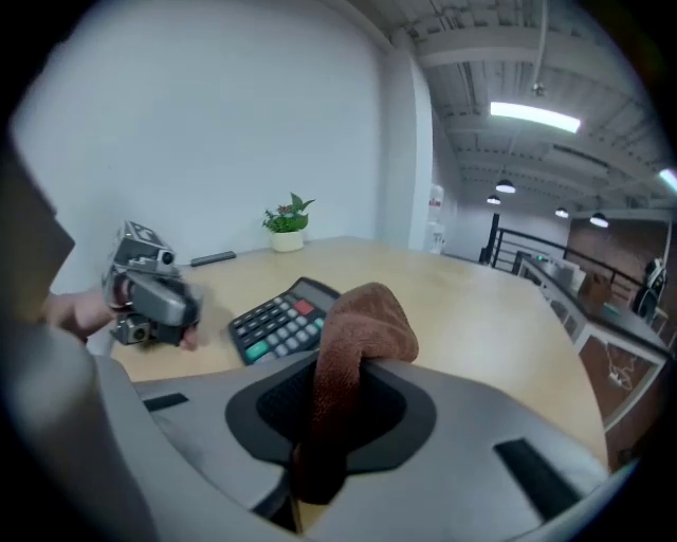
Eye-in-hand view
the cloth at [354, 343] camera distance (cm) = 9
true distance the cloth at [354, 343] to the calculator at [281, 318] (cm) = 14
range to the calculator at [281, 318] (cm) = 20
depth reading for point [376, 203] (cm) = 122
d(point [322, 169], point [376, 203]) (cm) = 59
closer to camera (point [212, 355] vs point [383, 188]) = point [212, 355]
